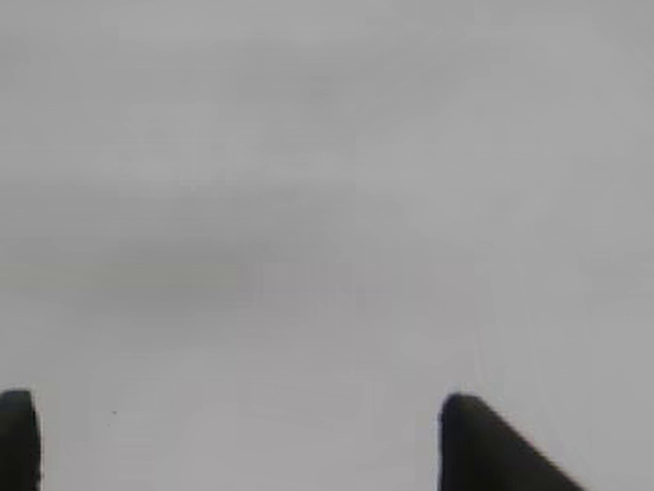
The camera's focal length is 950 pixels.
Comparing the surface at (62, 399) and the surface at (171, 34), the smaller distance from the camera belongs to the surface at (62, 399).
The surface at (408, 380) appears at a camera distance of 33.5 centimeters.
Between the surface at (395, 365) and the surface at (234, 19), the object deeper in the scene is the surface at (234, 19).
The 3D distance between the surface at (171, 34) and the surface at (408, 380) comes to 17.1 centimeters.
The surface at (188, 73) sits 37.9 centimeters from the camera.
